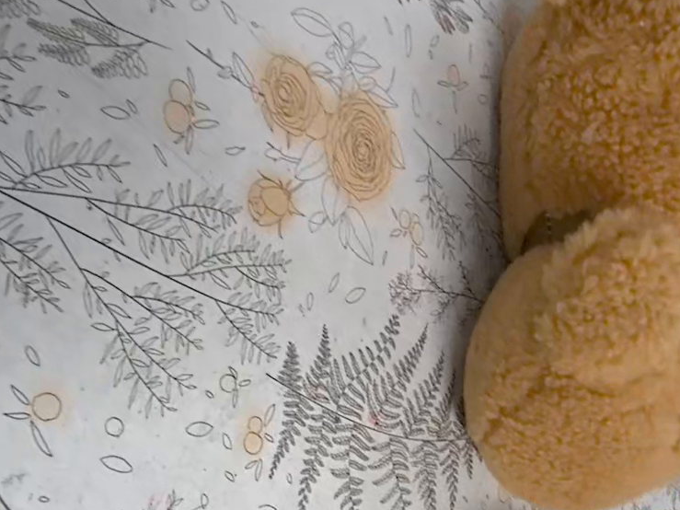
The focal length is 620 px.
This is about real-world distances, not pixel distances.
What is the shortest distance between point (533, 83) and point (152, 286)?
0.655ft

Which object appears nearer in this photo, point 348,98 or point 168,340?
point 168,340

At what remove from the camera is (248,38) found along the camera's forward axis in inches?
9.36

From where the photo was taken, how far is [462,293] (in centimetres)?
32.6

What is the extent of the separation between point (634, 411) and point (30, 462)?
22.4 cm

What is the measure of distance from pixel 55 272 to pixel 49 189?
0.89 inches

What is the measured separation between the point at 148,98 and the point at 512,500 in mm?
282

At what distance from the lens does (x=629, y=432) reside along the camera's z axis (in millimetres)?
255

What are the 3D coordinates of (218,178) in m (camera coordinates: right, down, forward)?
(-0.044, -0.024, 0.222)

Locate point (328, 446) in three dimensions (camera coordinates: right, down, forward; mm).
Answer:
(-6, 75, 251)

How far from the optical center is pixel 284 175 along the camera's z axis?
0.245m

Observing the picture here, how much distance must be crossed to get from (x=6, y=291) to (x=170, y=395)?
0.061 meters

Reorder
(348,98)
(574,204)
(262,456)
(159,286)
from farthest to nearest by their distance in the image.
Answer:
(574,204), (348,98), (262,456), (159,286)

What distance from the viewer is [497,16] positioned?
14.14 inches

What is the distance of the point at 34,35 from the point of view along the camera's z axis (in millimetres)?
180

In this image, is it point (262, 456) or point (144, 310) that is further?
point (262, 456)

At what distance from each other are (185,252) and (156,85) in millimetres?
50

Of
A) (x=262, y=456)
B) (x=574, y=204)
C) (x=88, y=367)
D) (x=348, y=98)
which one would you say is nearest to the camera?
(x=88, y=367)

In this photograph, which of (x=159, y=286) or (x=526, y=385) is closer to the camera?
(x=159, y=286)

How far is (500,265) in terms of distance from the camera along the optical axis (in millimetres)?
351

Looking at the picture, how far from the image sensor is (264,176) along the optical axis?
0.238 meters

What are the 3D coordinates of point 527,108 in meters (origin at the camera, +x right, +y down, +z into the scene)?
(0.083, -0.059, 0.312)

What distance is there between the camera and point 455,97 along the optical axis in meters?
0.330
